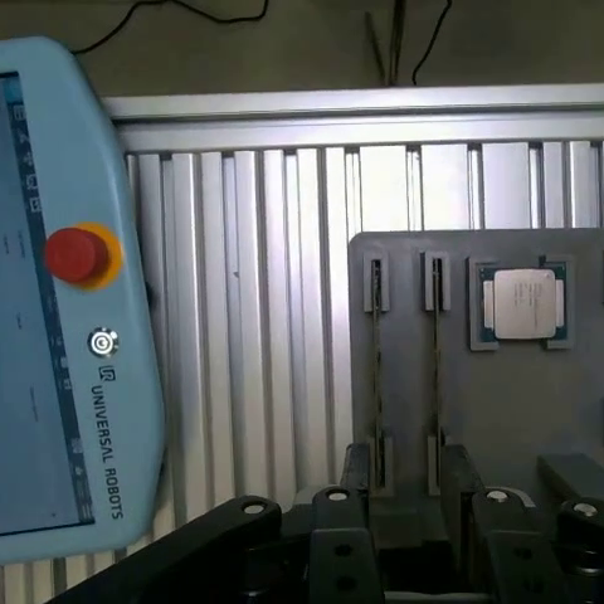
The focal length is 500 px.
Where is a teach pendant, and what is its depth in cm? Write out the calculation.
Location: (42, 302)
Edge pixels: (66, 49), (66, 556)
Apparent span = 556 - 49 = 507 px
True span ≈ 29.2 cm
Distance = focal length * true span / apparent span = 500 * 29.2 / 507 = 28.8 cm
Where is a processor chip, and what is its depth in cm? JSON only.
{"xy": [521, 305], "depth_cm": 30.0}
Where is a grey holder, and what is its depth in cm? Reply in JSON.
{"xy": [508, 417], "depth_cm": 31.4}
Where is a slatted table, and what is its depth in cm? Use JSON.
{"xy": [256, 315], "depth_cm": 31.9}
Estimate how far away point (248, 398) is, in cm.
31.9
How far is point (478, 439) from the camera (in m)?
0.314
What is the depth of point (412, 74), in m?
1.124
